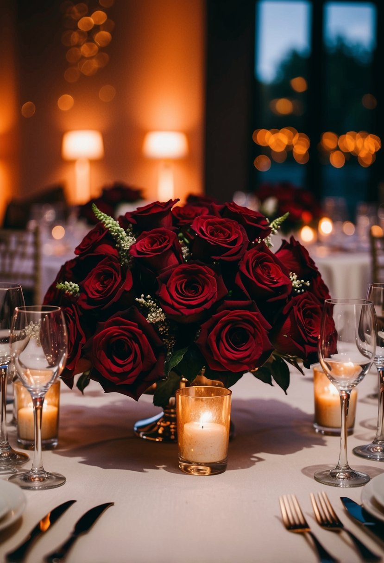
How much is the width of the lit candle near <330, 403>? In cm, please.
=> Approximately 6 cm.
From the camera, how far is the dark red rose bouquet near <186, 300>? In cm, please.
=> It's 129 cm away.
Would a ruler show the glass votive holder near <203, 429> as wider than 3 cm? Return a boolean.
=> True
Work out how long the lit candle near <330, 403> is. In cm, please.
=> Roughly 9 cm.
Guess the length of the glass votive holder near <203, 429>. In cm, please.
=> around 10 cm
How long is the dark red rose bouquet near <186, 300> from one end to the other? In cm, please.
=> It's about 35 cm long.
